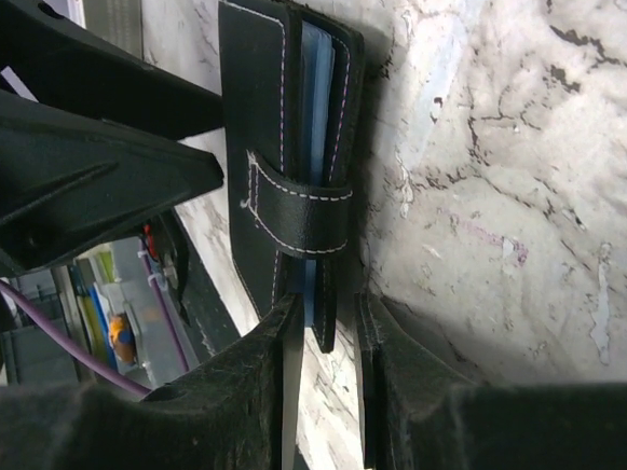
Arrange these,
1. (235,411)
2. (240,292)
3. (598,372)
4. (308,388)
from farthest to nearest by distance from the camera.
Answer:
(240,292)
(308,388)
(598,372)
(235,411)

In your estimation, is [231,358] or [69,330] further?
[69,330]

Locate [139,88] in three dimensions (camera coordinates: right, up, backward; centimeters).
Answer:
(-7.1, 6.0, -20.0)

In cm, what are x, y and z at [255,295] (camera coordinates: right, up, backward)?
(-2.1, -2.3, -17.5)

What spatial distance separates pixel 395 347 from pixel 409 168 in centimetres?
4.8

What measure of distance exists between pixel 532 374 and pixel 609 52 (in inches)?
2.63

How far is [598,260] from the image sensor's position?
0.263 ft

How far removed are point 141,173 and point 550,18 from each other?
0.14m

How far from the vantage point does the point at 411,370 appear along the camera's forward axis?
8.2 centimetres

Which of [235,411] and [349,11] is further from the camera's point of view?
[349,11]

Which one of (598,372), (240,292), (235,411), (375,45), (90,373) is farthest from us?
(90,373)

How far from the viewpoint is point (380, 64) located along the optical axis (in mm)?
120

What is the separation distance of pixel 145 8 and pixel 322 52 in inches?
9.25

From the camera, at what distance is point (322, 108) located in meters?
0.12

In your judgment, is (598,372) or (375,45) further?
(375,45)

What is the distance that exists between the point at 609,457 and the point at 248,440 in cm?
4.9

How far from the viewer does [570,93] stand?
0.256 feet

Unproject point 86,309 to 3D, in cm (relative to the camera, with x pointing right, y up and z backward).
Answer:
(-103.5, -34.7, -222.5)

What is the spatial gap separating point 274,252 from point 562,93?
91mm

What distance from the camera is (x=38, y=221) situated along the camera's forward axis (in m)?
0.18

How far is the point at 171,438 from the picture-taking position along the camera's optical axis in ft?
0.15

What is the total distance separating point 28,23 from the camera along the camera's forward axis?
0.18 metres

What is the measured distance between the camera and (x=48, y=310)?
2189 millimetres
